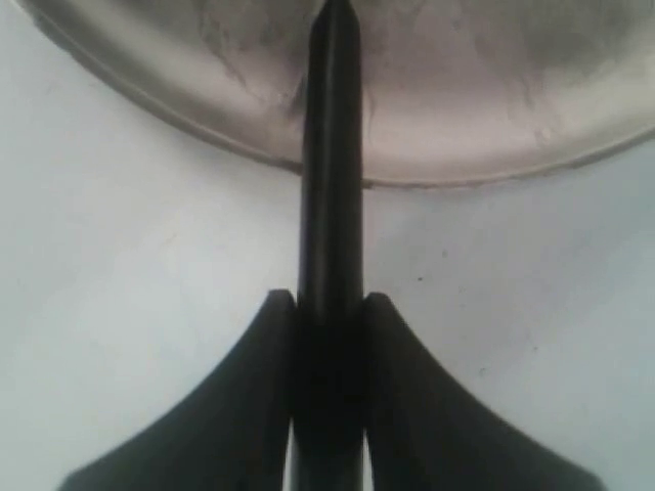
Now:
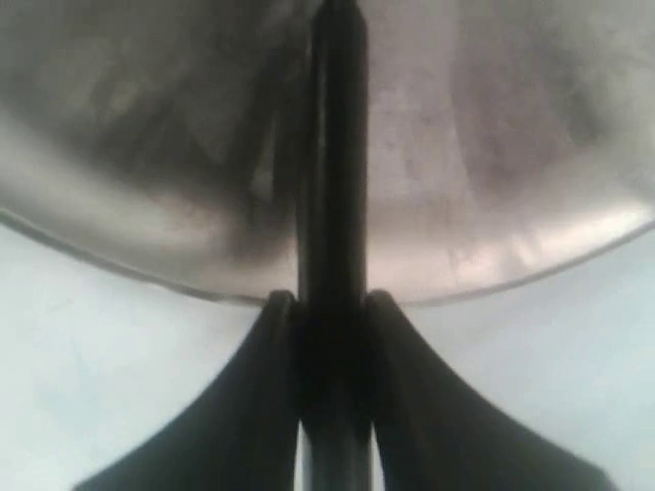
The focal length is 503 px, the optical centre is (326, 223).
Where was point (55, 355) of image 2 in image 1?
[173, 325]
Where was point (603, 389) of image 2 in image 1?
out of view
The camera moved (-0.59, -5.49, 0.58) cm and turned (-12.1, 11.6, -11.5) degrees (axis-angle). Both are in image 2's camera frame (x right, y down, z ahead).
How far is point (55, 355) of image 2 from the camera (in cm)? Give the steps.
Match in image 1: (173, 325)
Lens distortion: small
Without the rotation = (173, 325) rotated by (12.1, -11.6, 11.5) degrees = (48, 176)
Shift in y = 176 − 355 = -179 px
Pixels from centre = 176 − 223 = -47 px
Depth = (focal length × move down − pixels from centre × move ahead) ÷ shift = (503 × (-5.49) − (-47) × 0.58) ÷ (-179) = (-2761.47 − (-27.26)) ÷ (-179) = -2734.21 ÷ (-179) = 15.3 cm
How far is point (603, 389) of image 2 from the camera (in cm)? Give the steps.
Match in image 1: out of view, so can't triangulate
Depth by eye ≈ 20.4 cm
